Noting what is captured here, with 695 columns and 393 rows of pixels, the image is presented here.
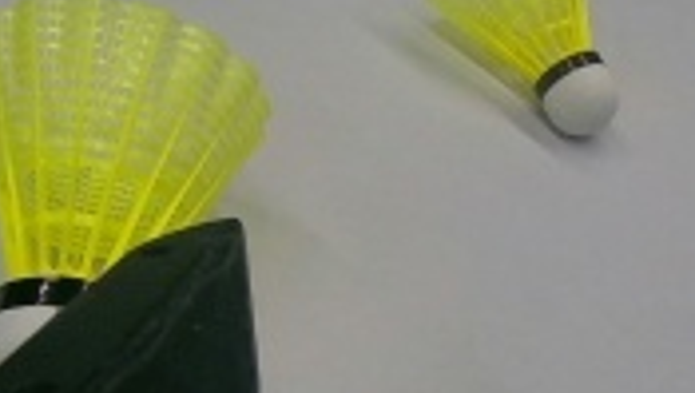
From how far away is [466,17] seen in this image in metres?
0.314

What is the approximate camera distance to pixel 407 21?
0.336m

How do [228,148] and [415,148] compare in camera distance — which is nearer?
[228,148]

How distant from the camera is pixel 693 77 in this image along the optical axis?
0.361 meters

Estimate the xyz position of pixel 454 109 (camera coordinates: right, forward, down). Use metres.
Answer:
(0.038, 0.299, -0.030)

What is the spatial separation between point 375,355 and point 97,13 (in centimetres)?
9.8

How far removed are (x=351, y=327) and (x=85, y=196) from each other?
0.070 meters

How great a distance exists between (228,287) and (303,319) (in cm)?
12.8

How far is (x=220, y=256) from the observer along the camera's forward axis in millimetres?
91

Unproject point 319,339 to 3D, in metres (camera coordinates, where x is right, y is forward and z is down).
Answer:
(-0.006, 0.213, 0.034)

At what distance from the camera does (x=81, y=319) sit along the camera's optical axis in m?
0.080

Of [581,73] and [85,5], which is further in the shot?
[581,73]

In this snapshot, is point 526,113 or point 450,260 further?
point 526,113

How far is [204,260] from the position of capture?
9.0 cm

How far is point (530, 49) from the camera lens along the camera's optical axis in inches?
11.83

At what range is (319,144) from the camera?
0.269 meters

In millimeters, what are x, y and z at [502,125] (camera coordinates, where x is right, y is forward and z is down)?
(55, 299, -25)

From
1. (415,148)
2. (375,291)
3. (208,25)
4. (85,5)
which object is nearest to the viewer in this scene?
(85,5)

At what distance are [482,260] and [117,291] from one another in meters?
0.173

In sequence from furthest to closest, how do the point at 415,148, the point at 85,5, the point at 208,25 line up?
the point at 208,25 > the point at 415,148 > the point at 85,5

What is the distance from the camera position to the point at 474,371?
21.5cm

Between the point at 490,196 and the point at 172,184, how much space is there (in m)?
0.112

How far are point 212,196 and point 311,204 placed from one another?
0.051 metres
